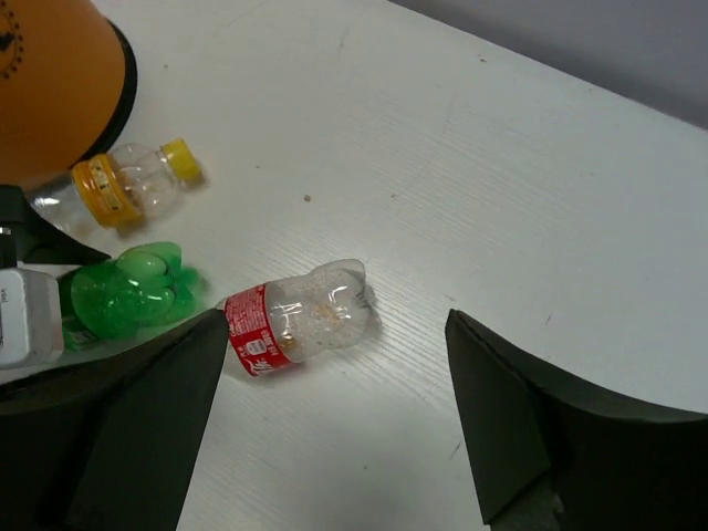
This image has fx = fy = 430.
<question>Is the yellow-capped bottle at (128, 185) left or right of the gripper, and by how much in mm?</question>
<answer>178 millimeters to the left.</answer>
<question>What's the straight-line gap from fingertip to the green bottle at (128, 293) in mm?</question>
<answer>221 millimeters.</answer>
<question>If the hand keeps moving straight where it points, how far until the fingertips are level with the yellow-capped bottle at (128, 185) in mm?</question>
<answer>192 millimeters.</answer>
